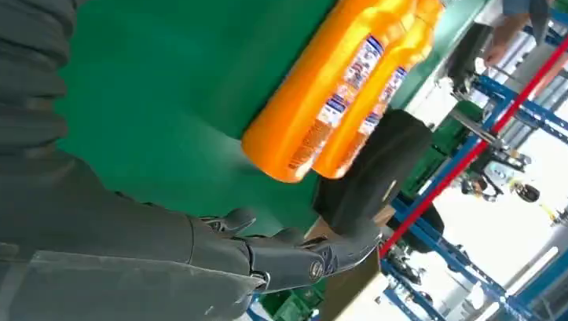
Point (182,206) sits 41.4 cm from the camera.
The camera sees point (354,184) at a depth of 63.2 cm.
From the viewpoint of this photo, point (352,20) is 31.9 cm away.
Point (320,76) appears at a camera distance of 33.5 cm.
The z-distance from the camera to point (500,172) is 380.5 cm.
